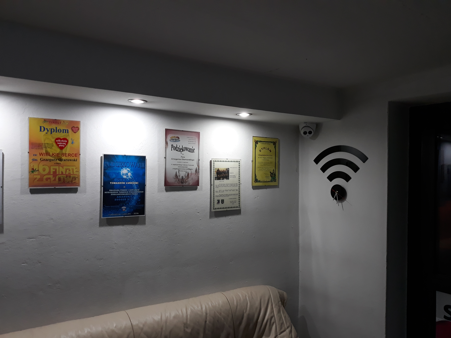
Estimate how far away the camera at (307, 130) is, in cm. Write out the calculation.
Opposite edges: (299, 126), (316, 126)
Actual span ≈ 10.9 cm
Apparent span = 316 - 299 = 17 px
Focal length ≈ 350 px
Depth = focal length · actual span / apparent span = 350 · 10.9 / 17 = 224.4 cm
